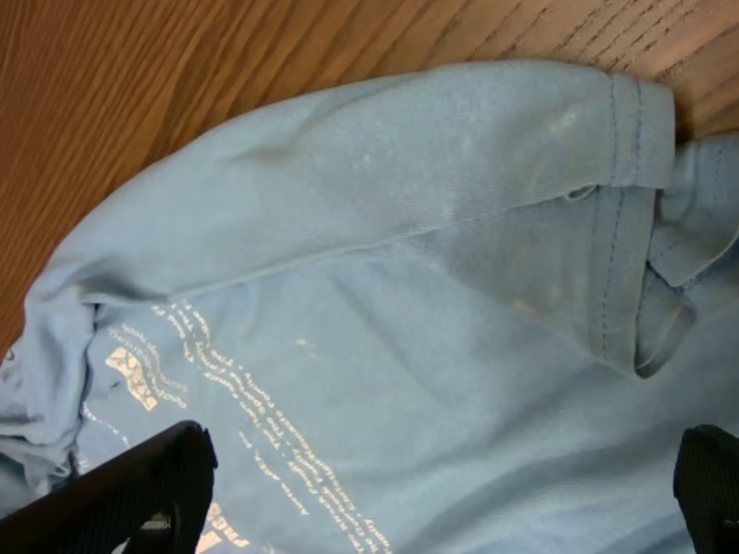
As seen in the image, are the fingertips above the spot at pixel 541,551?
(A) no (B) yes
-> B
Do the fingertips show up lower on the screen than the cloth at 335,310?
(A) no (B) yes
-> B
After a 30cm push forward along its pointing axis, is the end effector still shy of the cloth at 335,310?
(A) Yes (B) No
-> B
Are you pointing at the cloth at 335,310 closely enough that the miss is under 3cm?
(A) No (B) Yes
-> A
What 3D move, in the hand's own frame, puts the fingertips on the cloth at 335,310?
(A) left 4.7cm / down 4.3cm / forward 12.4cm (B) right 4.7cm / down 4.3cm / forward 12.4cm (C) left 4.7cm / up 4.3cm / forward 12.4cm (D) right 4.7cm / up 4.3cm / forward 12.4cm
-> A
